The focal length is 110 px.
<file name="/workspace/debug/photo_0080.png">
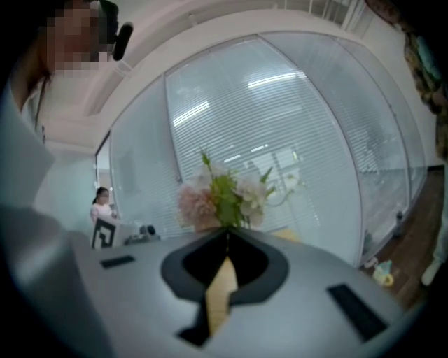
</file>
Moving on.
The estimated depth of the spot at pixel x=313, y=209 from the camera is 471 millimetres.
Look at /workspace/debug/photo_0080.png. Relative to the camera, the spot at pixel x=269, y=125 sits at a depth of 535 millimetres.
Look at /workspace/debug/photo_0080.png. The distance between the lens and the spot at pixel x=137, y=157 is 766 millimetres.
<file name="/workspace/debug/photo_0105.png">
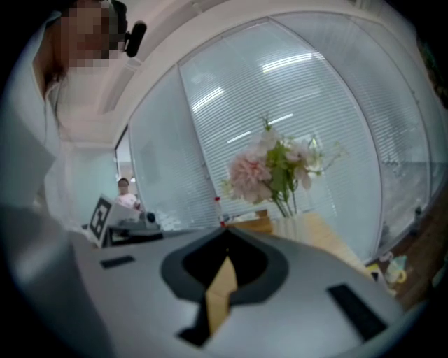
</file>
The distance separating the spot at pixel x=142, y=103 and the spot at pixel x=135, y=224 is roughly 1612 millimetres.
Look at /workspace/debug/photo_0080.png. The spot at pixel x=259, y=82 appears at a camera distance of 542 millimetres.
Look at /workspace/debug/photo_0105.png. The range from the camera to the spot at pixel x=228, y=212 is 659 millimetres.
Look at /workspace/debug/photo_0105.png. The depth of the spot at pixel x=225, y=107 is 603 millimetres.
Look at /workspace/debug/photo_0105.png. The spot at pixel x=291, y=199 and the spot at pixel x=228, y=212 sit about 381 millimetres from each other.
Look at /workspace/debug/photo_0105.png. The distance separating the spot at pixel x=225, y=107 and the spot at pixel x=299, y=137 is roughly 477 millimetres.
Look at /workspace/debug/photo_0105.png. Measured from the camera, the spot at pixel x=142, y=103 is 965 millimetres away.
